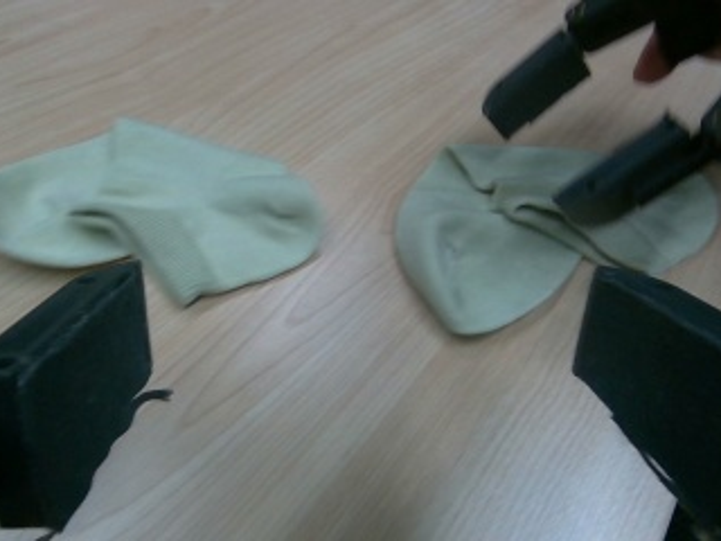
distance from camera to the socks at (145, 208): 0.19 meters
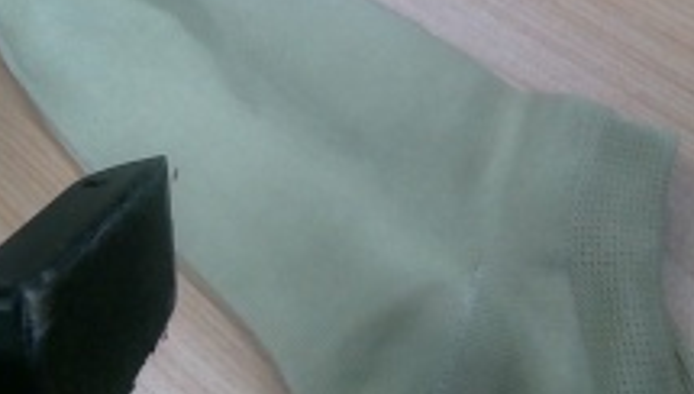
distance from camera to the point at (469, 276): 0.14 meters
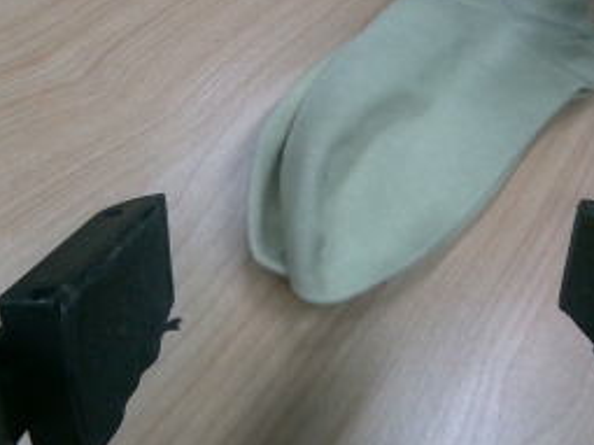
distance from camera to the point at (180, 357): 0.14 meters
